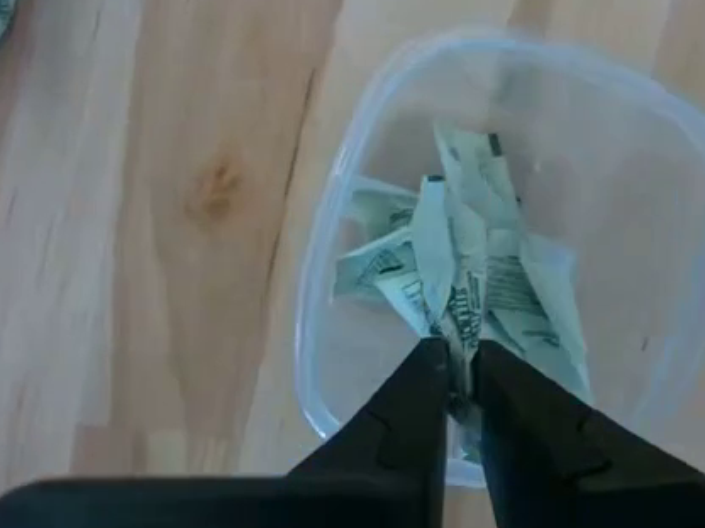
Q: Guess how far the surface at [556, 159] is from the lens.
A: About 6.0 in
Q: Say whether the surface at [685, 434] is located less than 10 in from the camera that shot this. True or false?
A: True
Q: Please verify whether the lens is less than 3.6 in from the surface at [632, 19]. True or false?
A: False
Q: Which is nearer to us in this shot, the surface at [161, 200] or the surface at [704, 435]?
A: The surface at [161, 200]
Q: What's the range from the camera to the surface at [302, 53]?
A: About 5.4 in
Q: the depth at the surface at [146, 143]?
A: About 5.4 in
